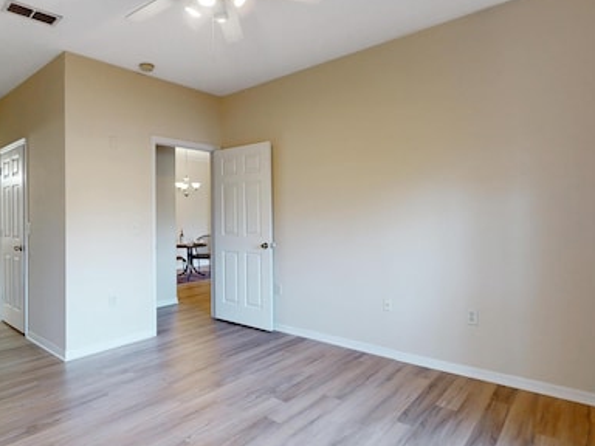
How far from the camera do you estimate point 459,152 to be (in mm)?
3211

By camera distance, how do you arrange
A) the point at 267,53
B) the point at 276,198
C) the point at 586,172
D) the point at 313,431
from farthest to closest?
the point at 276,198
the point at 267,53
the point at 586,172
the point at 313,431

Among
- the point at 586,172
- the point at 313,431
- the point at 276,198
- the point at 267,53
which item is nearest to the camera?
the point at 313,431

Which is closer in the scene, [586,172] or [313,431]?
[313,431]

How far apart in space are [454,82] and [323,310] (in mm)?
2343

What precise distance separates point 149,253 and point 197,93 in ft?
6.50

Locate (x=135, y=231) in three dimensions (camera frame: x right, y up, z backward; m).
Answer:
(-1.67, -0.09, -3.85)

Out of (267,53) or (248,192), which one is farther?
(248,192)

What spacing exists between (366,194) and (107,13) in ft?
8.42

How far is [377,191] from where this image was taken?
3.62 m

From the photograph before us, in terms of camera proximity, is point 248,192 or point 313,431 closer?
point 313,431

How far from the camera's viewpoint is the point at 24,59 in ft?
11.2

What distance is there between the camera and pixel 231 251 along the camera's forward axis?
462 cm

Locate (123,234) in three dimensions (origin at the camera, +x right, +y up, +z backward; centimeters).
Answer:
(-176, -12, -375)

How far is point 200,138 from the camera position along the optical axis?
457 cm

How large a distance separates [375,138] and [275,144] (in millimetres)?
1204

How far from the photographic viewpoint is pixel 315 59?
386 cm

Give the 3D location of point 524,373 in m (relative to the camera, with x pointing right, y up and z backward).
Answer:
(1.60, -1.09, -2.99)

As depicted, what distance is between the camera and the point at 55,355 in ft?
11.1

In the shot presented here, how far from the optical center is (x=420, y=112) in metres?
3.39

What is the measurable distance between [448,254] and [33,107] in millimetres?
4207

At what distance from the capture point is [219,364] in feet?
10.8

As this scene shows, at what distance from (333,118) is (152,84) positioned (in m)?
1.95
